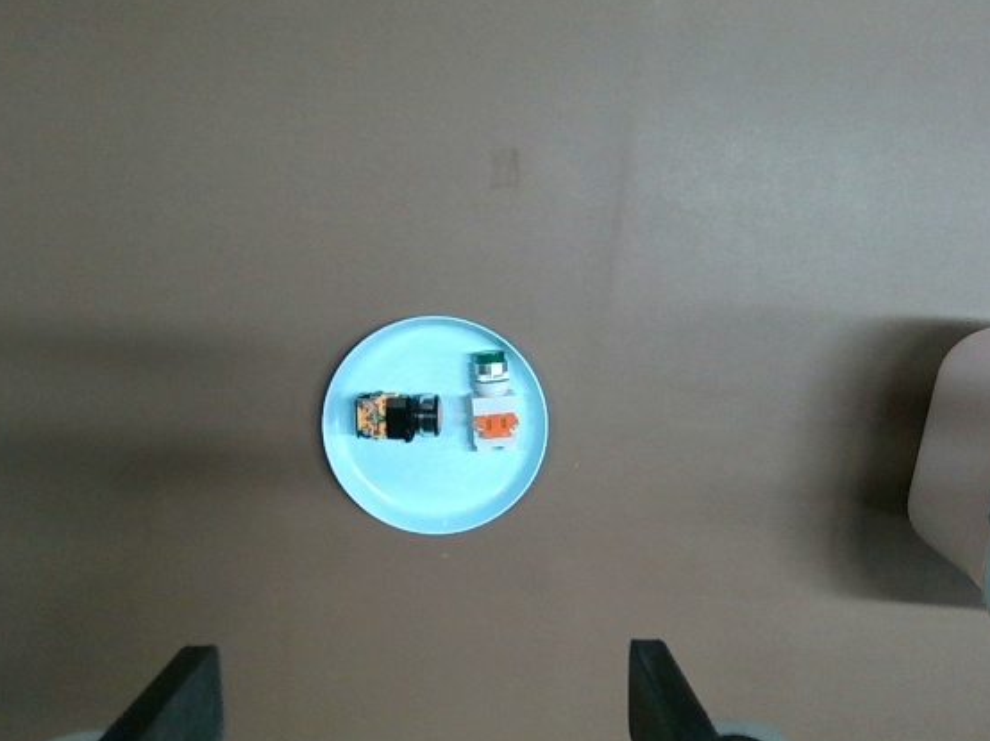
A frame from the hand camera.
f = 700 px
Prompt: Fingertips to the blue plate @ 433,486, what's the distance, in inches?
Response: 16.8 in

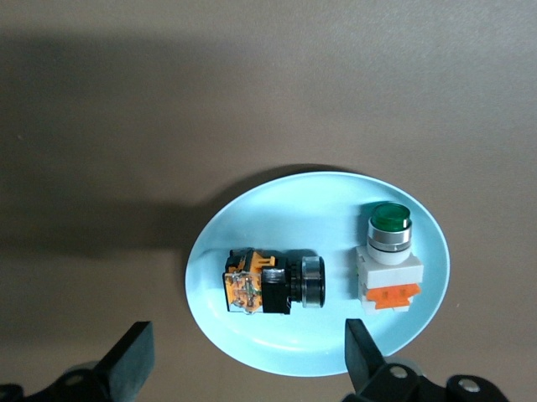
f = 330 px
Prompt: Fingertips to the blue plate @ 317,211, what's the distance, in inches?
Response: 3.5 in

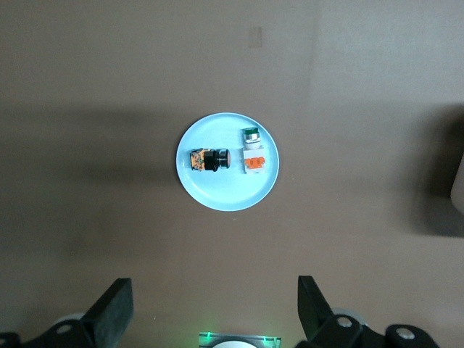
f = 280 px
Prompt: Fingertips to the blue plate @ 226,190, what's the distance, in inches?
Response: 14.6 in

